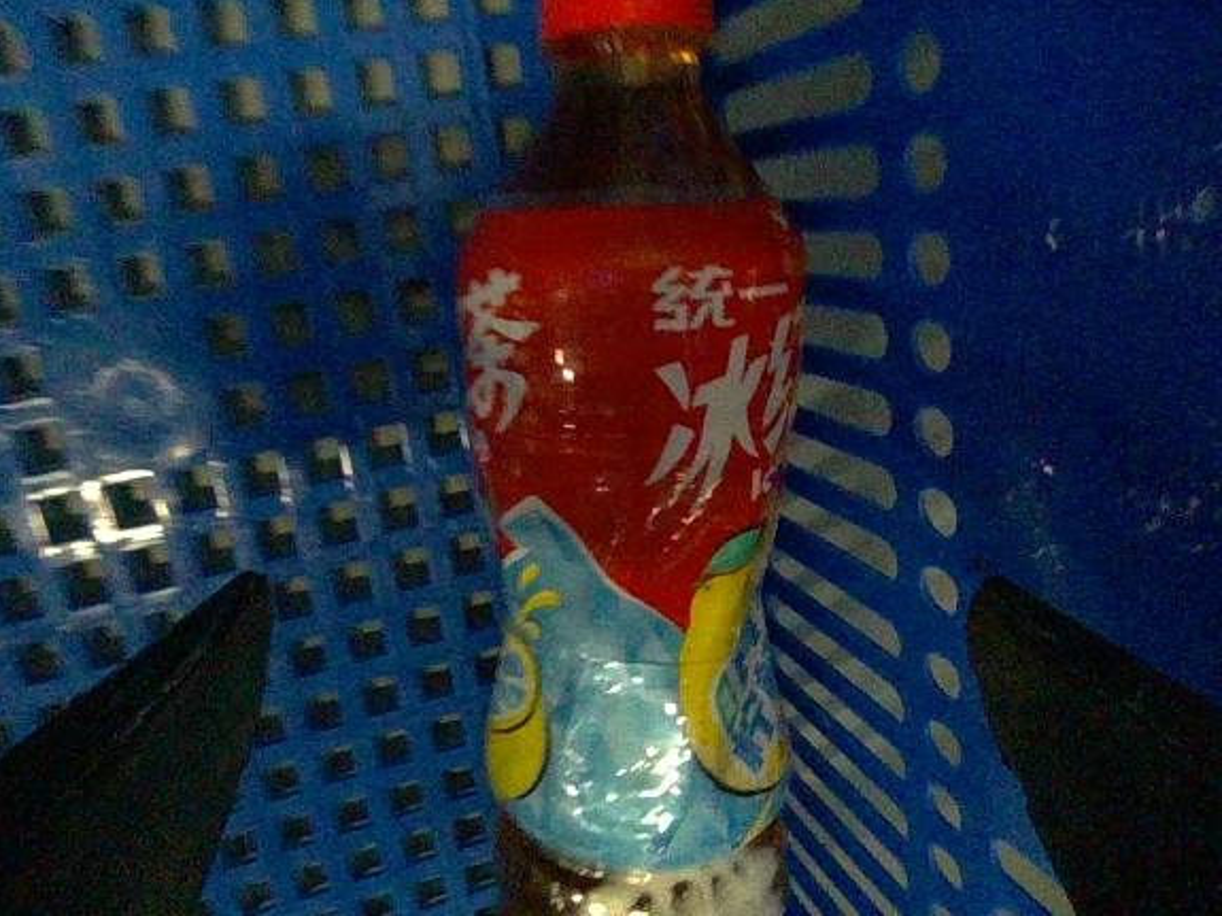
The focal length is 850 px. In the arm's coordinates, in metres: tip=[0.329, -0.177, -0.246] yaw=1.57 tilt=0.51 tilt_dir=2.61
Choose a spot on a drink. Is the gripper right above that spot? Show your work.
Drink: pixel (632, 428)
Spot straight below the gripper: (508, 516)
Gap right in the picture ≈ 0.016 m
Gap up in the picture ≈ 0.018 m
Picture right, in the arm's axes = (cos(yaw), sin(yaw)) = (cos(1.57), sin(1.57)) = (0.001, 1.000)
Picture up, in the arm's axes = (-sin(yaw), cos(yaw)) = (-1.000, 0.001)
Move = gap right * picture right + gap up * picture up = 0.016 * (0.001, 1.000) + 0.018 * (-1.000, 0.001) = (-0.018, 0.016) m
Goal = tip + move = (0.329, -0.177) + (-0.018, 0.016) = (0.311, -0.161) m
Length of the move = sqrt((-0.018)^2 + 0.016^2) = 0.024 m
Lined up (within 0.02 m)? 0.024 >= 0.02, so no
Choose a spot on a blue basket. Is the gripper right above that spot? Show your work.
Blue basket: pixel (115, 321)
Spot straight below the gripper: (508, 516)
Gap right in the picture ≈ -0.071 m
Gap up in the picture ≈ 0.034 m
Picture right, in the arm's axes = (cos(yaw), sin(yaw)) = (cos(1.57), sin(1.57)) = (0.001, 1.000)
Picture up, in the arm's axes = (-sin(yaw), cos(yaw)) = (-1.000, 0.001)
Move = gap right * picture right + gap up * picture up = -0.071 * (0.001, 1.000) + 0.034 * (-1.000, 0.001) = (-0.034, -0.071) m
Goal = tip + move = (0.329, -0.177) + (-0.034, -0.071) = (0.295, -0.248) m
Length of the move = sqrt((-0.034)^2 + (-0.071)^2) = 0.079 m
Lined up (within 0.02 m)? 0.079 >= 0.02, so no
